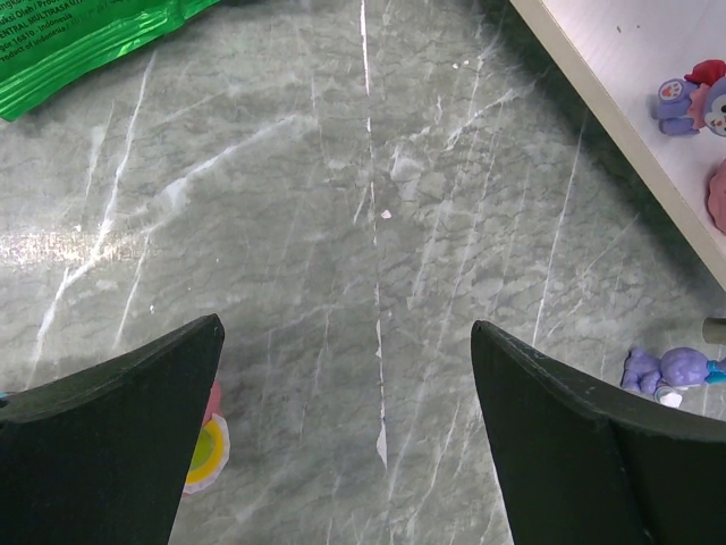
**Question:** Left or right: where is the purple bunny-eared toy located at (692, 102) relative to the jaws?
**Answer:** Right.

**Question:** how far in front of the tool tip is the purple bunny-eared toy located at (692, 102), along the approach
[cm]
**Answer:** 16.9 centimeters.

